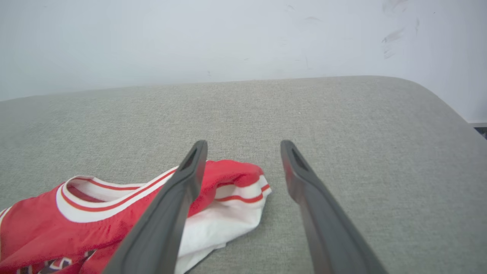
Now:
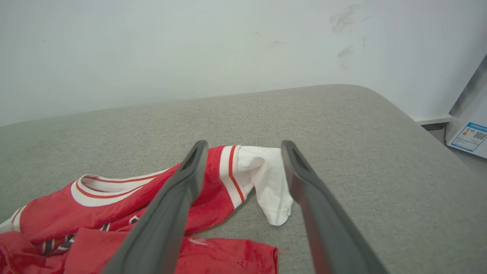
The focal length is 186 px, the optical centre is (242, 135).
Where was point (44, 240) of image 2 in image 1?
[17, 268]
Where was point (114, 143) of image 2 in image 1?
[115, 134]
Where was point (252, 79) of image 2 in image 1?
[276, 62]
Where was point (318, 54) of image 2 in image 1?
[360, 36]
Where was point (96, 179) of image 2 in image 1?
[91, 181]
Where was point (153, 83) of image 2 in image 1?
[165, 61]
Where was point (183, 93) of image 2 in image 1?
[197, 74]
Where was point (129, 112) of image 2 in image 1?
[136, 95]
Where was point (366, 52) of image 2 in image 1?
[418, 39]
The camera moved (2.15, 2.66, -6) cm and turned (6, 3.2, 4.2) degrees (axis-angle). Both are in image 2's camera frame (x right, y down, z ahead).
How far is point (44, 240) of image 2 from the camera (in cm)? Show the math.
In image 1: (17, 268)
Lens distortion: too large to triangulate
Depth by eye ≈ 16.4 cm
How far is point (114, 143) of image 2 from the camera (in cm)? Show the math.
In image 1: (115, 134)
Lens distortion: small
With the camera's turn undone = (115, 134) rotated by (-6, -3.2, -4.2) degrees = (99, 164)
Disparity in y = 164 - 143 = 21 px
Pixels from centre = 164 - 135 = 29 px
Depth = (focal length * move down - pixels from centre * move ahead) / disparity = (186 * 2.66 - 29 * (-6)) / 21 = (494.76 - (-174)) / 21 = 668.76 / 21 = 31.8 cm
